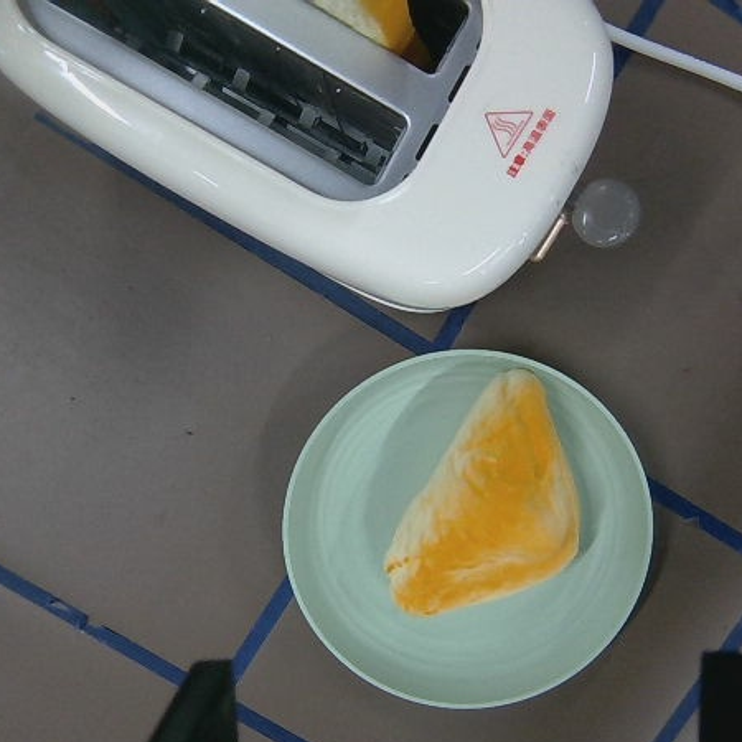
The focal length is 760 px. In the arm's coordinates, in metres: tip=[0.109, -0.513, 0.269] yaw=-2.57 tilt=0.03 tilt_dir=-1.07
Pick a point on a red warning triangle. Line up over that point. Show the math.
Red warning triangle: at (507, 124)
Going straight down, the gripper lands at: (429, 473)
Offset right in the image ≈ 0.023 m
Offset up in the image ≈ 0.142 m
Image right, in the arm's axes = (cos(yaw), sin(yaw)) = (cos(-2.57), sin(-2.57)) = (-0.841, -0.541)
Image up, in the arm's axes = (-sin(yaw), cos(yaw)) = (0.541, -0.841)
Move = offset right × image right + offset up × image up = 0.023 × (-0.841, -0.541) + 0.142 × (0.541, -0.841) = (0.057, -0.132) m
New position = tip + move = (0.109, -0.513) + (0.057, -0.132) = (0.166, -0.645) m
Distance to move = √(0.057² + (-0.132)²) = 0.144 m
Lined up already (within 0.02 m)? 0.144 ≥ 0.02, so no
